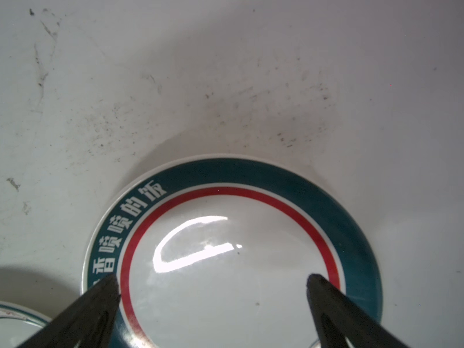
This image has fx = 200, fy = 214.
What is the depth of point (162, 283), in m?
0.141
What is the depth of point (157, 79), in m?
0.115
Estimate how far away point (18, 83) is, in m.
0.123
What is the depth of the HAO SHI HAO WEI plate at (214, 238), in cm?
12.3
